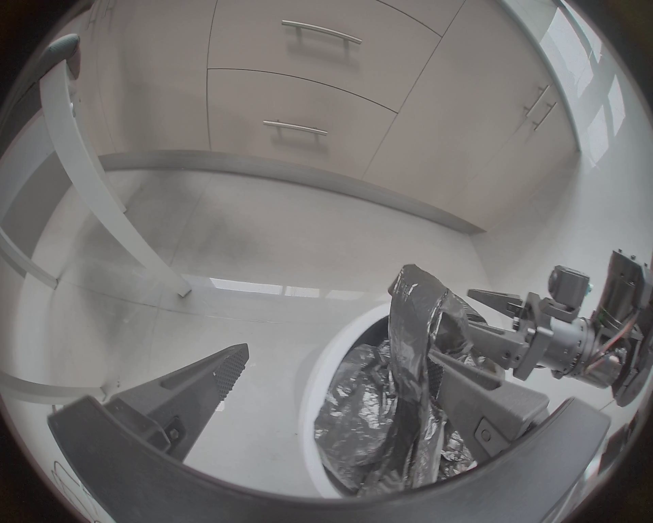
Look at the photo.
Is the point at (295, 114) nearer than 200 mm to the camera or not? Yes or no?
no
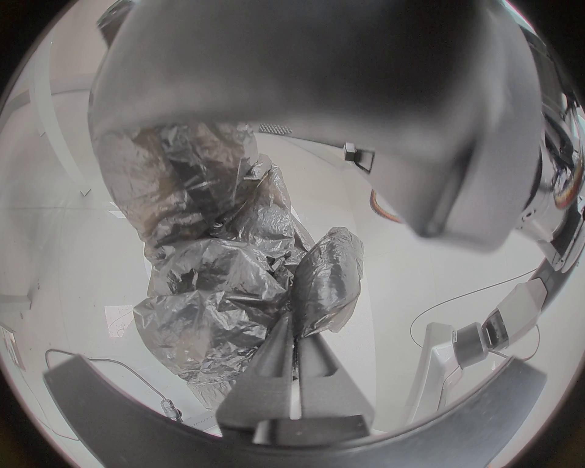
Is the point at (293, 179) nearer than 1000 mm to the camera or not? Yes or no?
yes
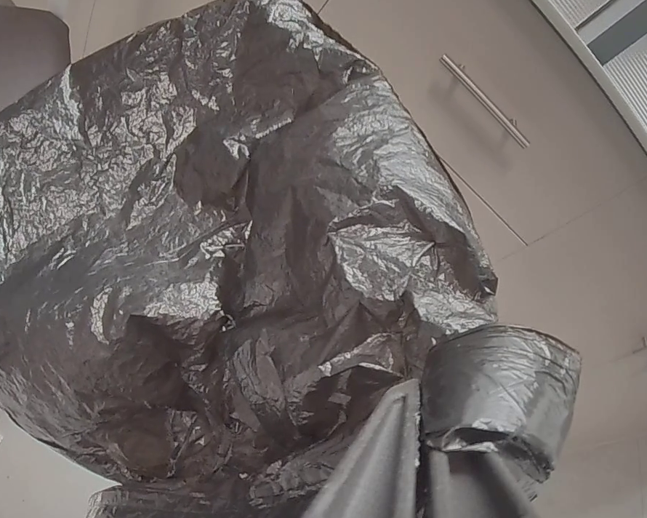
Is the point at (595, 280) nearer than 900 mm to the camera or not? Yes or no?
yes
